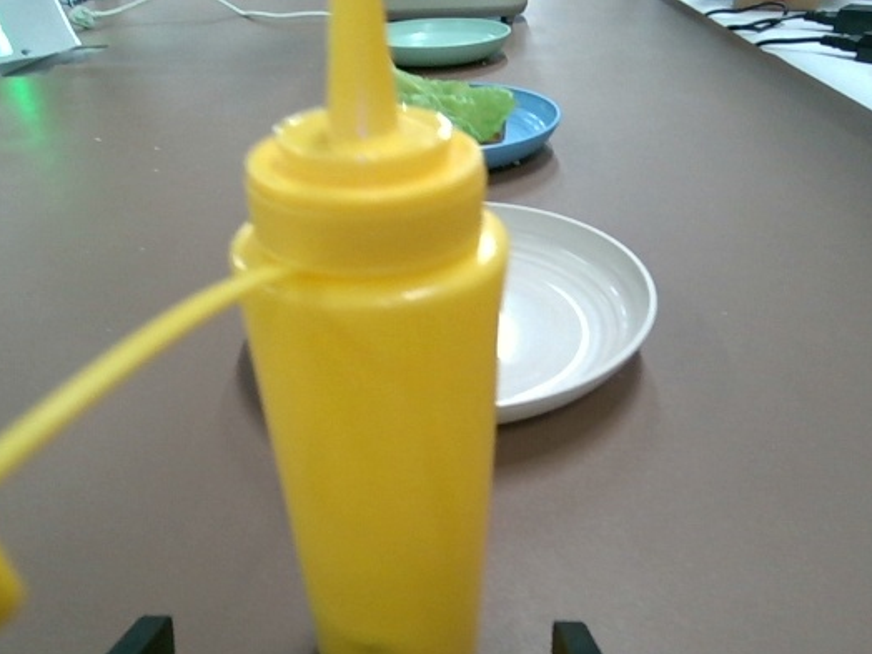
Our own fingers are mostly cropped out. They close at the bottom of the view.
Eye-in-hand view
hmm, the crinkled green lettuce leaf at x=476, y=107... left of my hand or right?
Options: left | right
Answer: right
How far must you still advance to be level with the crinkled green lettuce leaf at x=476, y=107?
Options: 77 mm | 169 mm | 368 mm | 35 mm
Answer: 368 mm
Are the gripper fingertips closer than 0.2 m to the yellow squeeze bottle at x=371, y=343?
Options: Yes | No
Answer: Yes
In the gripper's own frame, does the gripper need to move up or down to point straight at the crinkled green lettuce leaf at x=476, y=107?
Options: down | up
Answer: up
